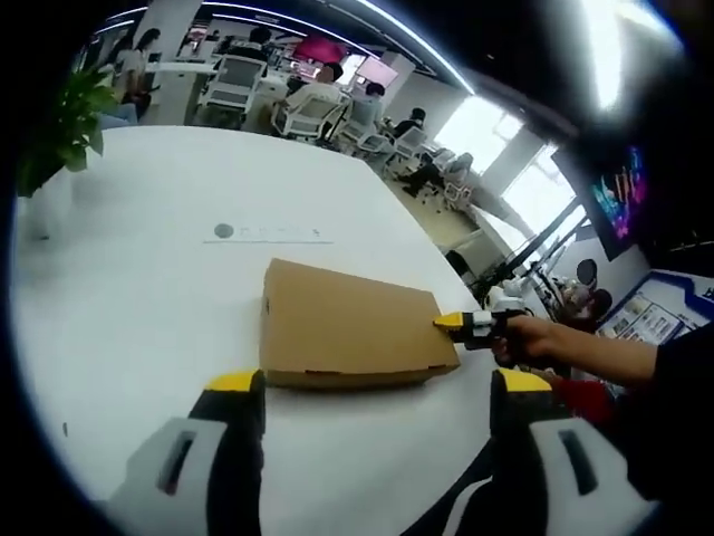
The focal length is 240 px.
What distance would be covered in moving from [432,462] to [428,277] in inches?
19.25

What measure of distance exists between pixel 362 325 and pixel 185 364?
248 millimetres

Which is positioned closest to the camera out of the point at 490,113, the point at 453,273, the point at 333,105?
the point at 453,273

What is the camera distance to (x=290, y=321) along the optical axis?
25.4 centimetres

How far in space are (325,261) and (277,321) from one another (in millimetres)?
251

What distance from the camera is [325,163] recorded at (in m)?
0.829

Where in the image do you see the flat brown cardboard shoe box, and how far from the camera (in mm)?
(346, 324), 293 mm

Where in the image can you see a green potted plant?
(61,123)

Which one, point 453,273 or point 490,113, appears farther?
point 490,113

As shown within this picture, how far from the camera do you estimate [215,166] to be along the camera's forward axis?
0.483 m

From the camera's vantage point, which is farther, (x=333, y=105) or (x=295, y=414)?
(x=333, y=105)

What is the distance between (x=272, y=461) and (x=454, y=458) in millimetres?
319

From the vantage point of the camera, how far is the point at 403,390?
37.7 cm

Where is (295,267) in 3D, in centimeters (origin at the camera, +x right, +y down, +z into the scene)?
(-10.5, -0.7, 30.8)

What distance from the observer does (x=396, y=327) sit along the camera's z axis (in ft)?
1.094

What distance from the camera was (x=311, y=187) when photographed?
2.150ft

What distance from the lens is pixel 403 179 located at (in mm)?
3988

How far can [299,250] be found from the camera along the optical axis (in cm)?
46.6

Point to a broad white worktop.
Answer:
(167, 290)

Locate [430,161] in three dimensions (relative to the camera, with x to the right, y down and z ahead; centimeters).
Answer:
(107.0, -207.7, 399.6)
